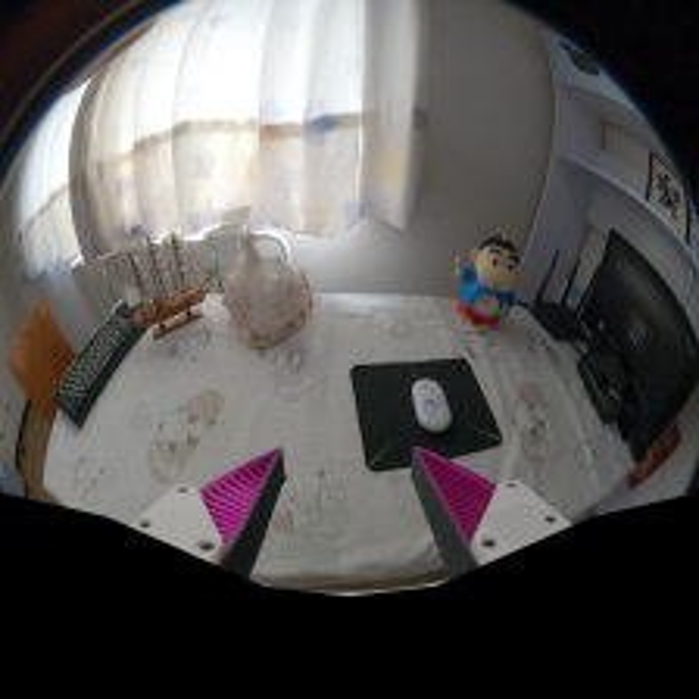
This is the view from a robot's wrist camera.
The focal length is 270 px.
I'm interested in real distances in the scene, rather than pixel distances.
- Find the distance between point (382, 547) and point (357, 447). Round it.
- 16 centimetres
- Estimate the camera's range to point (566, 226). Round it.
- 68 centimetres
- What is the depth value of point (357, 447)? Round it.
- 40 centimetres
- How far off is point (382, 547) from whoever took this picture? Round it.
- 29 centimetres
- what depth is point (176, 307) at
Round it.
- 50 centimetres
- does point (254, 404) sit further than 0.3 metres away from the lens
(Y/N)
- Y
